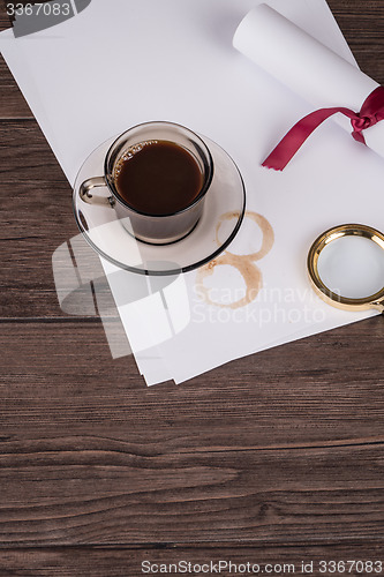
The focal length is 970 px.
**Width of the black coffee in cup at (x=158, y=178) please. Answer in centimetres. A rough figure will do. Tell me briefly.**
The physical width of the black coffee in cup at (x=158, y=178) comes out to 7 cm.

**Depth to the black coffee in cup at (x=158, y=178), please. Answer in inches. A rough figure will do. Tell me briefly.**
The z-distance from the camera to the black coffee in cup at (x=158, y=178) is 30 in.

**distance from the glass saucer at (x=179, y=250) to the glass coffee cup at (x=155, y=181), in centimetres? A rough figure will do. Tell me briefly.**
Straight-line distance, the glass saucer at (x=179, y=250) to the glass coffee cup at (x=155, y=181): 6 cm.

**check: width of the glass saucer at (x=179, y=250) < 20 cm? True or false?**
True

